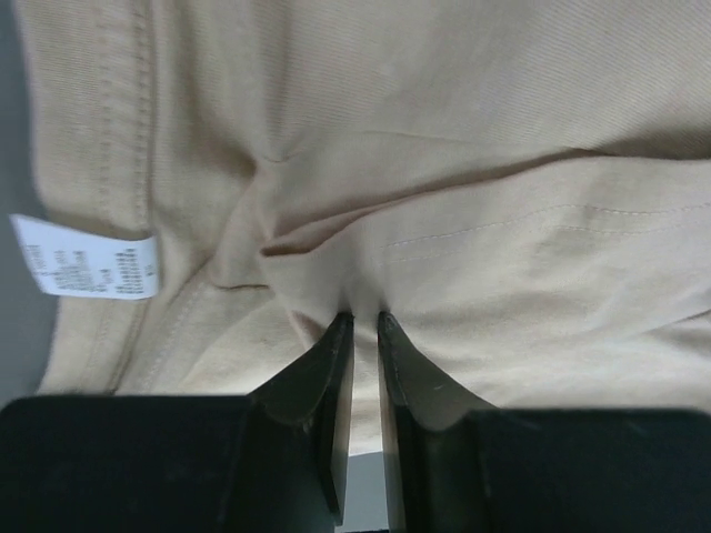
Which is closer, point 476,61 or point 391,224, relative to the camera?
point 476,61

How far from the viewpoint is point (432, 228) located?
0.415 feet

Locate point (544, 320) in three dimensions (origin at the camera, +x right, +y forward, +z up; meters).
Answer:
(0.068, 0.160, -0.020)

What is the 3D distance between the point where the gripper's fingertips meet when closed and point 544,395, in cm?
11.5

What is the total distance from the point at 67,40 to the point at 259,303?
8.1 centimetres

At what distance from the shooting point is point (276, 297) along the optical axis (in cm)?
13.5

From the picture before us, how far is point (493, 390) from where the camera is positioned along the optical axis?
0.20 metres

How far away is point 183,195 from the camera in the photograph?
10.9cm

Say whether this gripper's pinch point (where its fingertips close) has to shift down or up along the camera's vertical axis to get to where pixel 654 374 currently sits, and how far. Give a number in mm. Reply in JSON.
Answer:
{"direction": "down", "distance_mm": 34}

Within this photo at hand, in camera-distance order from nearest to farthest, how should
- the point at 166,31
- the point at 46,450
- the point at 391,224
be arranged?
the point at 46,450 < the point at 166,31 < the point at 391,224

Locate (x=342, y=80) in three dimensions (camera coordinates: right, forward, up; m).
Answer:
(-0.004, 0.097, 0.042)

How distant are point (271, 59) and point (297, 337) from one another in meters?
0.09

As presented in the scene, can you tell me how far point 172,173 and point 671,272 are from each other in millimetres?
161

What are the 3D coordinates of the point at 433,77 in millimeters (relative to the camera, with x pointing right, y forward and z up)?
(17, 98, 43)

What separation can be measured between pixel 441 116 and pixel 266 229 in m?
0.05

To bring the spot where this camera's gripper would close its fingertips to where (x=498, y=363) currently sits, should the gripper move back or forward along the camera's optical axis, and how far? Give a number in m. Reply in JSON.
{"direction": "forward", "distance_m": 0.030}

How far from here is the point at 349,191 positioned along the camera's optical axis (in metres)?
0.12

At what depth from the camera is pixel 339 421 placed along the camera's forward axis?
0.09 meters

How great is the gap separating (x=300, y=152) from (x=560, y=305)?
108 mm

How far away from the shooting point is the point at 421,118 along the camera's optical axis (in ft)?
0.35

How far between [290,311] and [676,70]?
12.0cm

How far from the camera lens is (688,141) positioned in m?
0.12

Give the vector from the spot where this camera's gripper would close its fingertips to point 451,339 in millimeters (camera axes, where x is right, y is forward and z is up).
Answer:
(33, 12, -8)

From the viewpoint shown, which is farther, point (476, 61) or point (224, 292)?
point (224, 292)

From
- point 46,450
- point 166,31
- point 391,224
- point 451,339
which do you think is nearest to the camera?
point 46,450

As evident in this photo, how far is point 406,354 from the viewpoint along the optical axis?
105mm

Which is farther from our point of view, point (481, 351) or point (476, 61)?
point (481, 351)
